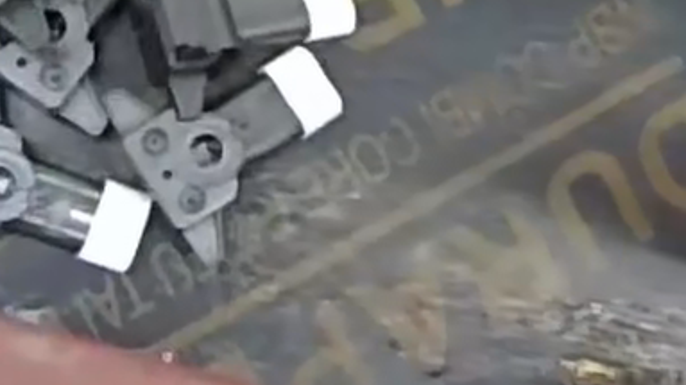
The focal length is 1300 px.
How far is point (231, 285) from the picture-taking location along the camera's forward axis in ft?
1.336

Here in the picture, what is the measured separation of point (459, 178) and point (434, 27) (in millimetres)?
49

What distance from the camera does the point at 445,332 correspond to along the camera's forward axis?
0.420 m

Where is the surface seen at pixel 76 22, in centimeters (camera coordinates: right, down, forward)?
(-7.8, -5.0, 37.8)

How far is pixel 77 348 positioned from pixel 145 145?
0.066m

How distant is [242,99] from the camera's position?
0.402 m

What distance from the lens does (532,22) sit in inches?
16.83

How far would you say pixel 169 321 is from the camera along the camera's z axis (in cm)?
40.5

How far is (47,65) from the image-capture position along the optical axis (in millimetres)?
376

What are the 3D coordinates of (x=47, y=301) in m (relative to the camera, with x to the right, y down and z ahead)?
(-0.091, 0.034, 0.397)

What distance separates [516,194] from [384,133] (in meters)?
0.048

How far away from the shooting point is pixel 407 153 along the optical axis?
16.53 inches

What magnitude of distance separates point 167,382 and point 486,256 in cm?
10.9

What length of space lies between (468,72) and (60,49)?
0.132m

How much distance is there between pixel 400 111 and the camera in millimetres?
421

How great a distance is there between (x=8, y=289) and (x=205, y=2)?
0.348 feet

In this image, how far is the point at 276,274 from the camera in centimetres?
41.0

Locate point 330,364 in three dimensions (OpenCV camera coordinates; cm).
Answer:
(-0.4, 5.4, 41.4)
